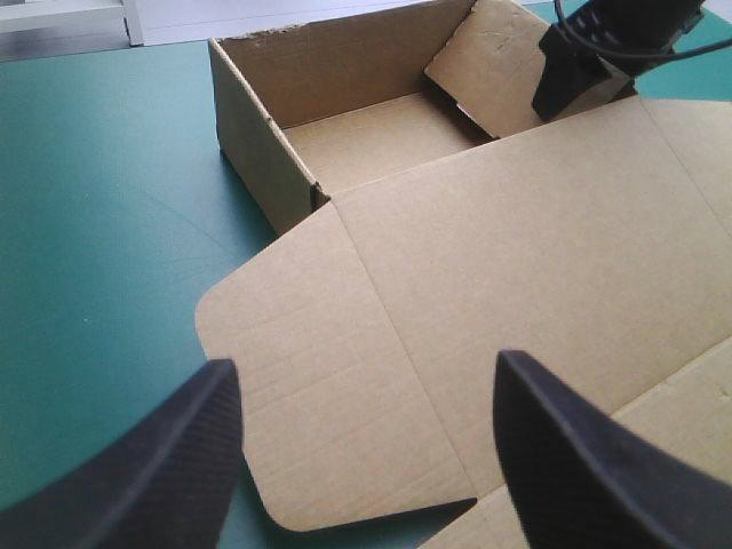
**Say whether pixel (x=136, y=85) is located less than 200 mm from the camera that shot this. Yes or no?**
No

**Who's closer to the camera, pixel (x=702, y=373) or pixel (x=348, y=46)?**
pixel (x=702, y=373)

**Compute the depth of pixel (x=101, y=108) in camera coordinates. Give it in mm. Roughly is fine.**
It's roughly 522 mm from the lens.

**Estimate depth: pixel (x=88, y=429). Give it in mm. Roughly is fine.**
Pixel (x=88, y=429) sits about 319 mm away.

